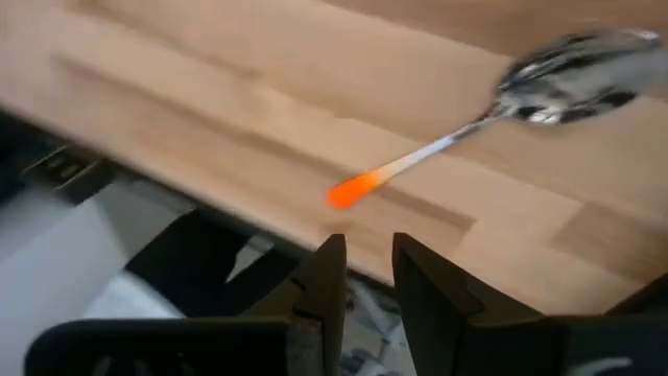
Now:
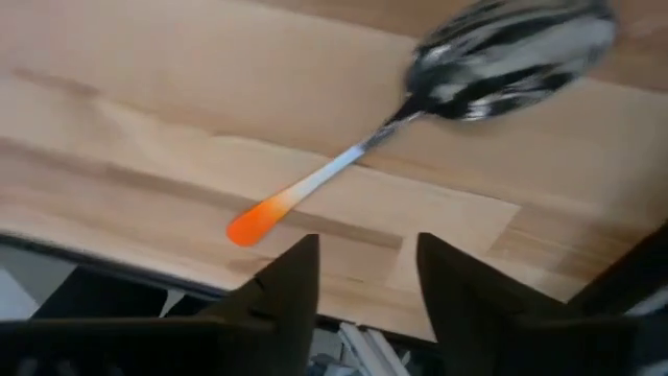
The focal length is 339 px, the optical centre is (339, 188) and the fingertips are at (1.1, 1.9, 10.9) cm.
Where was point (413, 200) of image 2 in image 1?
[487, 187]
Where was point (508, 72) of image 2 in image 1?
[581, 89]
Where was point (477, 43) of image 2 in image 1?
[559, 65]
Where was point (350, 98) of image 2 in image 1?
[450, 98]
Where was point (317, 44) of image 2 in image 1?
[431, 55]
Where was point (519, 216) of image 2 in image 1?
[581, 214]
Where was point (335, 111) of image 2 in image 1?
[435, 107]
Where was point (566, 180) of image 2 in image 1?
[627, 185]
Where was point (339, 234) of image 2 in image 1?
[419, 209]
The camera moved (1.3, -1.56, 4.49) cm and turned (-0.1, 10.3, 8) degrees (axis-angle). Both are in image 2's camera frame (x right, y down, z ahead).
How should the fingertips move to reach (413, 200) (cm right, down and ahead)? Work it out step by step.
In image 1: (487, 187)
Lens distortion: small
Corrected for the turn = (487, 187) rotated by (0.1, -10.3, -8) degrees = (418, 171)
Parallax in y = 171 - 200 = -29 px
Pixels from centre = 171 - 188 = -17 px
Depth = (focal length * move down - pixels from centre * move ahead) / parallax = (339 * (-1.56) - (-17) * 4.49) / (-29) = (-528.84 - (-76.33)) / (-29) = -452.51 / (-29) = 15.6 cm
Right of the camera = (x - centre x) * depth / focal length = (413 - 339) * 15.6 / 339 = 3.4 cm
Down from the camera = (y - centre y) * depth / focal length = (200 - 188) * 15.6 / 339 = 0.6 cm
Offset = (right, down, depth) - fingertips = (3.4, 0.6, 15.6) - (1.1, 1.9, 10.9) = (2.3, -1.3, 4.7) cm
Between the fingers? no
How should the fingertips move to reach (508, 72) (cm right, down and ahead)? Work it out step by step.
In image 1: (581, 89)
Lens distortion: small, but there's too little parallax to triangulate reliably
Depth by eye: about 10.8 cm
Right of the camera = (x - centre x) * depth / focal length = (508 - 339) * 10.8 / 339 = 5.4 cm
Down from the camera = (y - centre y) * depth / focal length = (72 - 188) * 10.8 / 339 = -3.7 cm
Offset = (right, down, depth) - fingertips = (5.4, -3.7, 10.8) - (1.1, 1.9, 10.9) = (4.3, -5.6, -0.1) cm
Between the fingers? no
